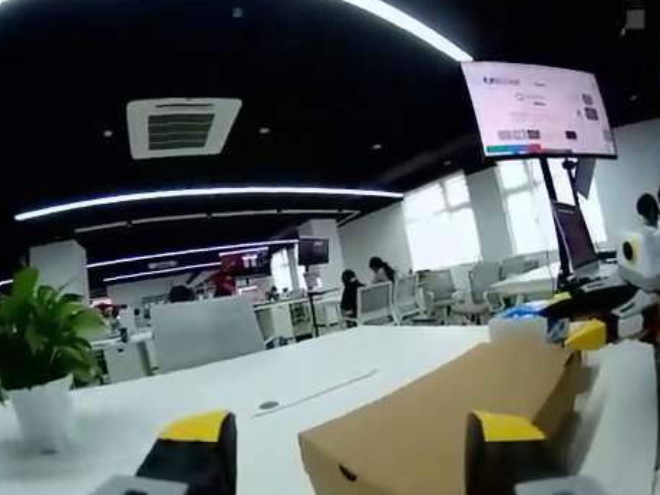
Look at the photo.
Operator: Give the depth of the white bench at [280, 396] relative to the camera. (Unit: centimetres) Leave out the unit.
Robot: 56.3
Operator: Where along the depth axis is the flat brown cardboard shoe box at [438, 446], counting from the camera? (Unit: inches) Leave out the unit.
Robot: 6.3
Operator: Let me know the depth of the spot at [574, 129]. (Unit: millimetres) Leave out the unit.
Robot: 739
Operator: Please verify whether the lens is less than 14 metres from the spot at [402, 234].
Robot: Yes.
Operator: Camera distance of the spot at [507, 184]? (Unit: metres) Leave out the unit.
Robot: 4.409
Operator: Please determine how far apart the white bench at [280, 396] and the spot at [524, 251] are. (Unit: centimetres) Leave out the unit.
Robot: 490.3
